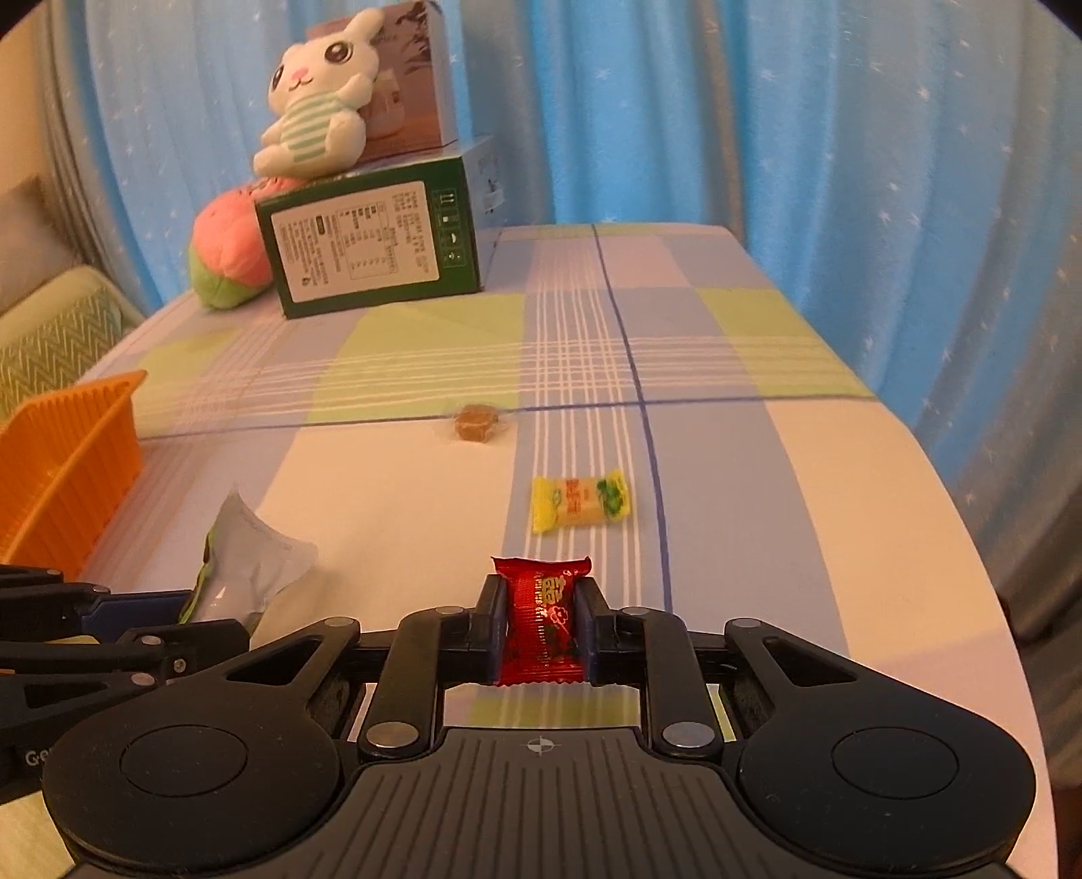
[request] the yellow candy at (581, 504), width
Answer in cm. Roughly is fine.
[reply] 2 centimeters
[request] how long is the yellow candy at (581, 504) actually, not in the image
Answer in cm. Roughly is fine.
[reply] 5 centimeters
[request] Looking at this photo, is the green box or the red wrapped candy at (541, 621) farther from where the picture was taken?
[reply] the green box
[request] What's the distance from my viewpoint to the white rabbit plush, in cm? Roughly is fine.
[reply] 34 centimeters
